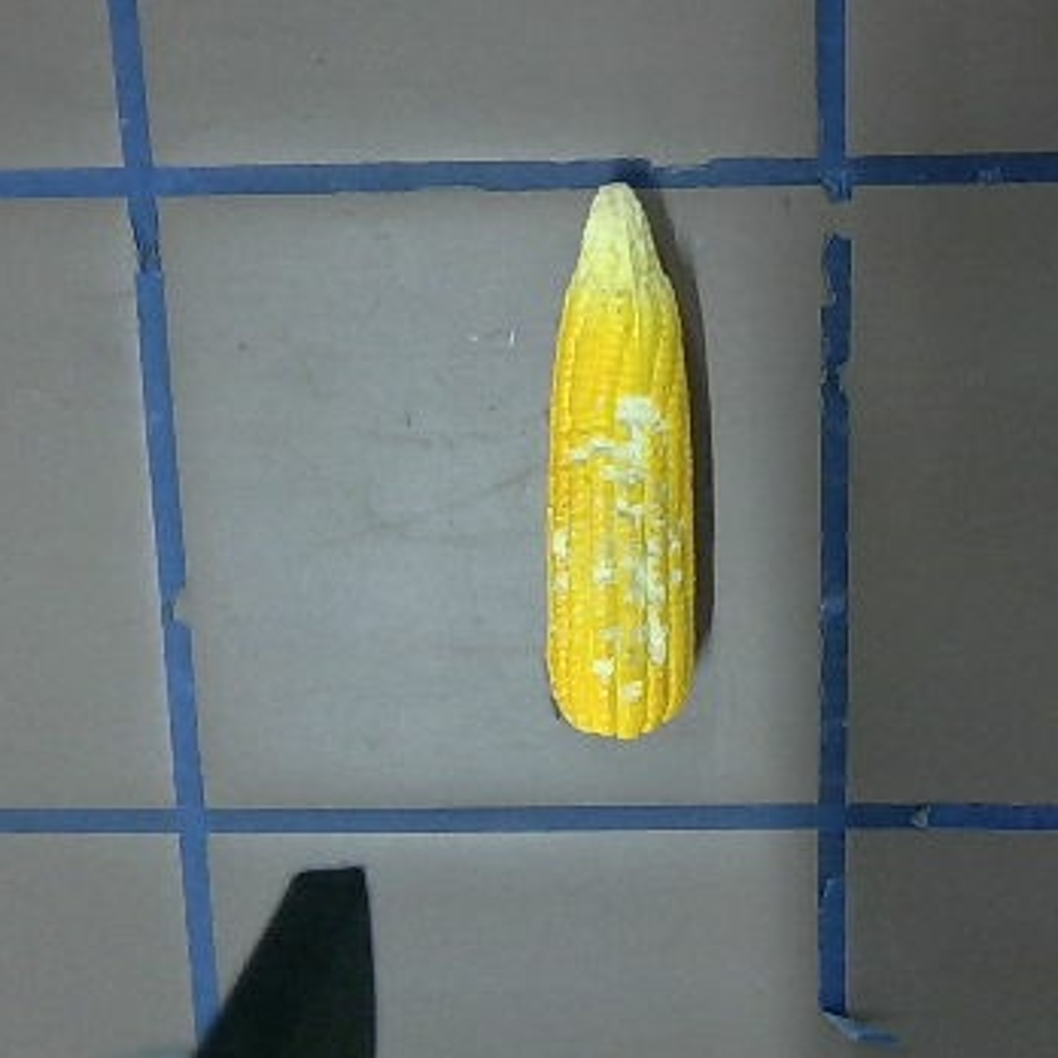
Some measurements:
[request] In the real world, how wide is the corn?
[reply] approximately 4.6 cm
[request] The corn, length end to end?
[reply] approximately 18.7 cm
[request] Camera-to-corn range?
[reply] approximately 45.4 cm
